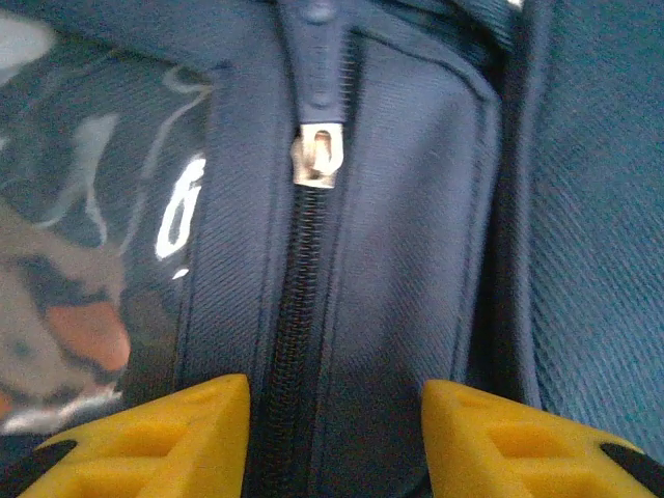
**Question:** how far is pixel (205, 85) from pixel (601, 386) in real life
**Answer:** About 4.6 inches

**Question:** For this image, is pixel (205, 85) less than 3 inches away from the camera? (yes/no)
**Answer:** No

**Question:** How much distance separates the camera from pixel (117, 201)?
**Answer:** About 3.9 inches

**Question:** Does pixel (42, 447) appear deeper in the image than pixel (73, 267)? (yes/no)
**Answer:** No

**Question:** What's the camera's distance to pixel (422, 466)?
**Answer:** About 4.0 inches

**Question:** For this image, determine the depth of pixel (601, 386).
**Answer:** About 3.6 inches

